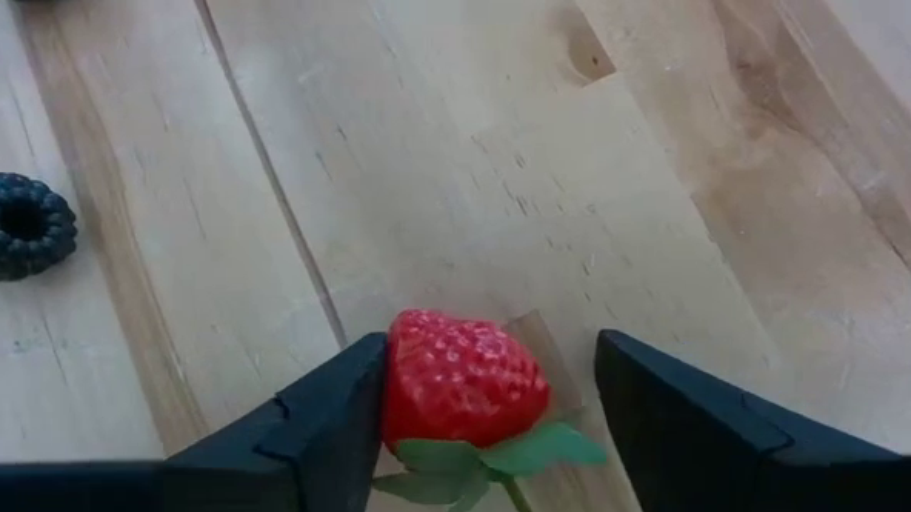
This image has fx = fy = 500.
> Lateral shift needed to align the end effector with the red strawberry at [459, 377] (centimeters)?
1.0 left
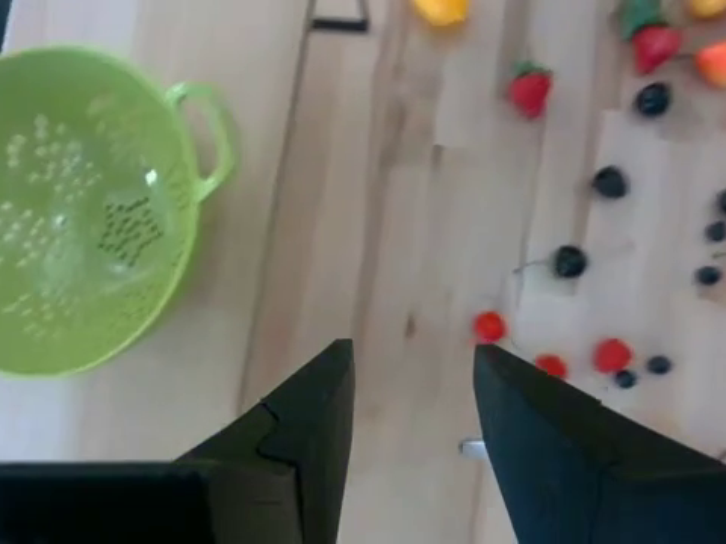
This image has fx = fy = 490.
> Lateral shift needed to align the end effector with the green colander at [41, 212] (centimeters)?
19.6 left
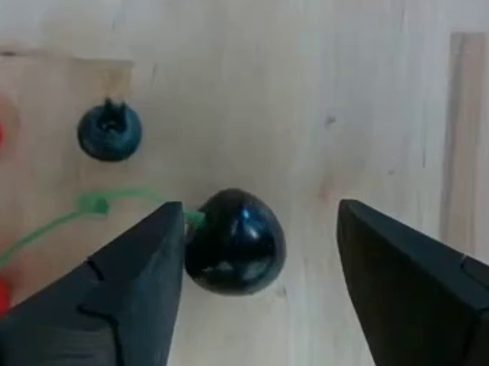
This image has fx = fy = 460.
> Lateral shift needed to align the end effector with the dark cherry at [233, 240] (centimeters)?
0.9 left
